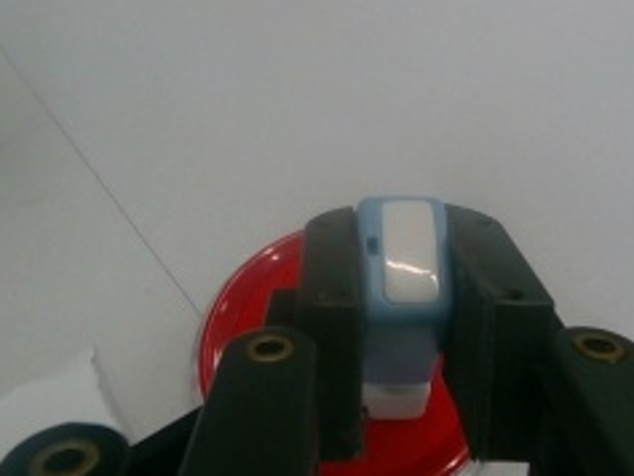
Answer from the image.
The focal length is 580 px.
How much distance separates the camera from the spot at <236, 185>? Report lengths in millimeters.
200mm.
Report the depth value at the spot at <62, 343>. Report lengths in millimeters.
170mm.
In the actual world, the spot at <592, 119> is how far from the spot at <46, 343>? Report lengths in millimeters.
194mm.
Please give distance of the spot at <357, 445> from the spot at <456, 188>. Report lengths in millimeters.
128mm.
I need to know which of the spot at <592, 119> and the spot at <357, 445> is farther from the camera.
The spot at <592, 119>.
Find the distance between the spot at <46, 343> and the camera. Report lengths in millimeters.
170mm.
